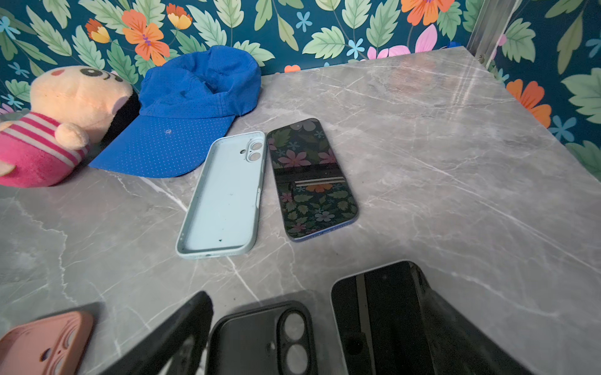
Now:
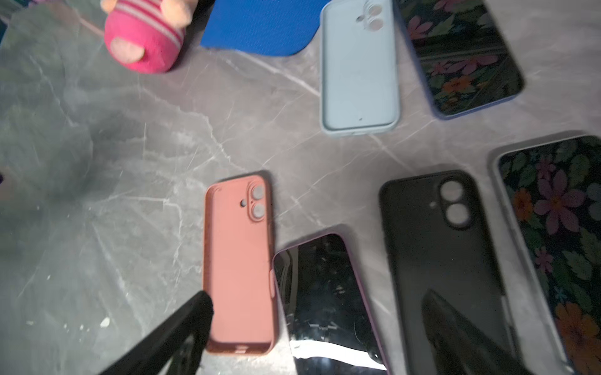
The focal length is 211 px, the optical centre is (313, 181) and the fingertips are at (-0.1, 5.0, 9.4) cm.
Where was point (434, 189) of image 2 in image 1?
[275, 325]
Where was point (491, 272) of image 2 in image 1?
out of view
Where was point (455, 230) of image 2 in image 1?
out of view
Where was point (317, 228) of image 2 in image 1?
out of view
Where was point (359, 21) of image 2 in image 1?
[242, 153]
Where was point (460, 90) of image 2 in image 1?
[309, 213]
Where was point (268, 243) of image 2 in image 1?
out of view
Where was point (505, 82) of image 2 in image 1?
[343, 207]
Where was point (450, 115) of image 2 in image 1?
[301, 237]
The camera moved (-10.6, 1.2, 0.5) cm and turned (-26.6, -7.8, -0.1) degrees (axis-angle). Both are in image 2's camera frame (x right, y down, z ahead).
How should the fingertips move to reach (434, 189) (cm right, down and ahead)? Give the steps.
In image 1: (275, 325)
Lens distortion: small
Without the rotation = (275, 325) rotated by (26.6, 7.8, 0.1) degrees = (308, 209)
Parallax in x = 308 - 434 = -126 px
Pixels from centre = 308 - 313 = -5 px
Depth = (focal length · move right - pixels from centre · move ahead) / parallax = (211 · (-10.6) - (-5) · 0.5) / (-126) = (-2236.6 - (-2.5)) / (-126) = -2234.1 / (-126) = 17.7 cm
Right of the camera = (x - centre x) · depth / focal length = (434 - 313) · 17.7 / 211 = 10.2 cm
Down from the camera = (y - centre y) · depth / focal length = (189 - 181) · 17.7 / 211 = 0.7 cm
Offset = (right, down, depth) - fingertips = (10.2, 0.7, 17.7) - (-0.1, 5.0, 9.4) = (10.3, -4.3, 8.3) cm
Would closing now pinch that exact spot? no
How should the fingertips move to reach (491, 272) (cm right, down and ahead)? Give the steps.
In image 1: out of view, so can't triangulate
Depth ≈ 14.9 cm
Right of the camera ≈ 12.6 cm
Down from the camera ≈ 6.1 cm
Offset = (right, down, depth) - fingertips = (12.6, 6.1, 14.9) - (-0.1, 5.0, 9.4) = (12.7, 1.1, 5.5) cm
Would closing now pinch that exact spot? no
